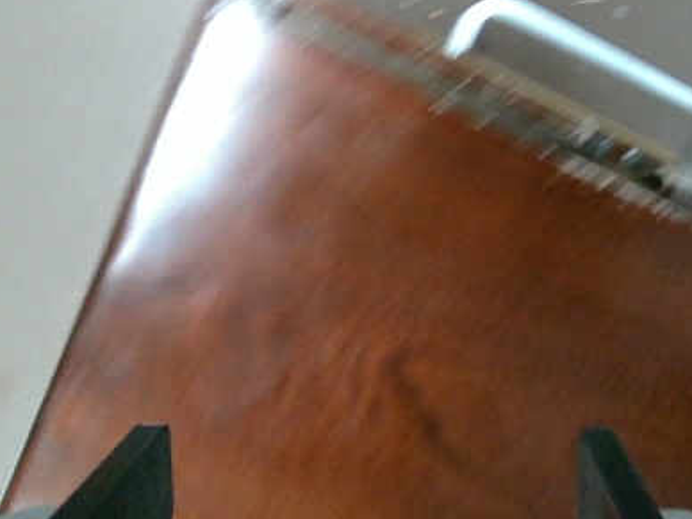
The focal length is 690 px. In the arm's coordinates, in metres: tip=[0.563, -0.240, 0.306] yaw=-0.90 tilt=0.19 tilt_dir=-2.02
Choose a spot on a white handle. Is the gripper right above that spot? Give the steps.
White handle: pixel (514, 11)
Going straight down, the gripper lands at: (368, 280)
Gap right in the image ≈ 0.070 m
Gap up in the image ≈ 0.096 m
Image right, in the arm's axes = (cos(yaw), sin(yaw)) = (cos(-0.90), sin(-0.90)) = (0.622, -0.783)
Image up, in the arm's axes = (-sin(yaw), cos(yaw)) = (0.783, 0.622)
Move = gap right × image right + gap up × image up = 0.070 × (0.622, -0.783) + 0.096 × (0.783, 0.622) = (0.119, 0.005) m
Goal = tip + move = (0.563, -0.240) + (0.119, 0.005) = (0.682, -0.235) m
Distance to move = √(0.119² + 0.005²) = 0.119 m
Lined up (within 0.02 m)? 0.119 ≥ 0.02, so no
